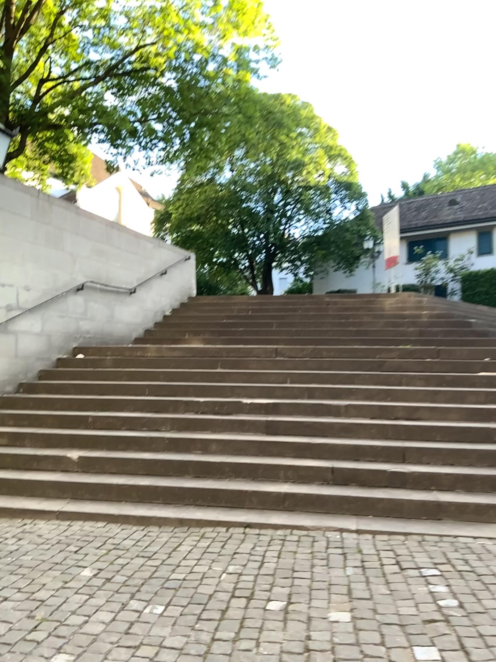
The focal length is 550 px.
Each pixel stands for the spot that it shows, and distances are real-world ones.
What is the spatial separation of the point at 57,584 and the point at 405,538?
91.2 inches

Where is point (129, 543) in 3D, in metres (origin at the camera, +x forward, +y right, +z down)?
(3.86, -0.83, 1.54)

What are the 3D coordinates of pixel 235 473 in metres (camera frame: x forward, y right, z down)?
(4.80, -0.10, 1.31)

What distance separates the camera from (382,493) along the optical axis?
14.2 feet

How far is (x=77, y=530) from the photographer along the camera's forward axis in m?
4.15

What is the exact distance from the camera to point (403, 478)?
4.47 metres

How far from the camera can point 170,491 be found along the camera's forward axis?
475cm

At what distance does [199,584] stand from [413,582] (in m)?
1.23

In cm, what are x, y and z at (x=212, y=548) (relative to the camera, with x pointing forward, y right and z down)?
(373, -24, 152)

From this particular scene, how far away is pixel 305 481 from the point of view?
15.1ft

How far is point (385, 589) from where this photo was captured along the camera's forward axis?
3064 mm

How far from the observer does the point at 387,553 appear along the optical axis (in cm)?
359

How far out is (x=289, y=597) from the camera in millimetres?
2986

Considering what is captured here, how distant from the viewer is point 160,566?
3.45 m
